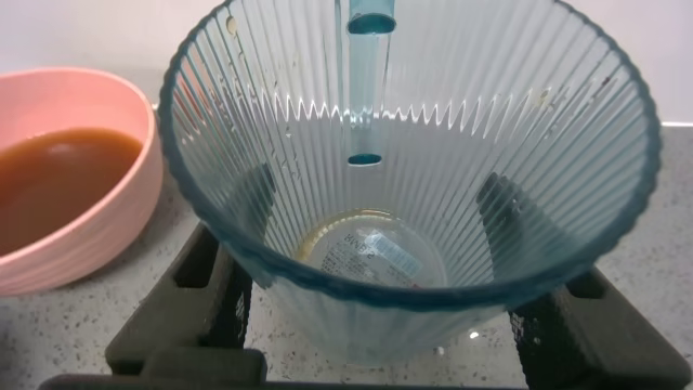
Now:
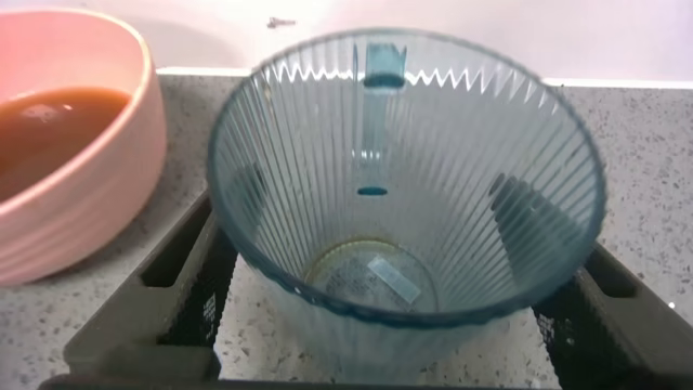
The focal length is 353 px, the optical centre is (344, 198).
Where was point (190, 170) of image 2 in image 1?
[179, 194]
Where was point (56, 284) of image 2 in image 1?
[74, 289]
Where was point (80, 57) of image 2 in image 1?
[88, 105]
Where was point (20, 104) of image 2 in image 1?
[36, 142]
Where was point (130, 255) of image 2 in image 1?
[133, 264]
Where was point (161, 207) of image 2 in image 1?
[157, 225]
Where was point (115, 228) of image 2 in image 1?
[125, 243]
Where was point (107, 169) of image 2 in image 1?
[125, 201]
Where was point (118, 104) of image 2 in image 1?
[120, 142]
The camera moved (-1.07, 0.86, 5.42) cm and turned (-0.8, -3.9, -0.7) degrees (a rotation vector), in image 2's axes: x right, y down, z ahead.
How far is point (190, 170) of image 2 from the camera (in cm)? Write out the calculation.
In image 1: (179, 194)
Lens distortion: small
Corrected for the turn = (179, 194) rotated by (0.8, 3.9, 0.7) degrees = (207, 187)
Parallax in x = 207 − 190 = 17 px
Pixels from centre = 207 − 344 = -137 px
Depth = (focal length × move right − pixels from centre × move ahead) / parallax = (353 × (-1.07) − (-137) × 5.42) / 17 = (-377.71 − (-742.54)) / 17 = 364.83 / 17 = 21.5 cm
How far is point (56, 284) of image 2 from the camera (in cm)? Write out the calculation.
In image 1: (74, 289)
Lens distortion: small
Corrected for the turn = (74, 289) rotated by (0.8, 3.9, 0.7) degrees = (110, 277)
Parallax in x = 110 − 56 = 54 px
Pixels from centre = 110 − 344 = -234 px
Depth = (focal length × move right − pixels from centre × move ahead) / parallax = (353 × (-1.07) − (-234) × 5.42) / 54 = (-377.71 − (-1268.28)) / 54 = 890.57 / 54 = 16.5 cm
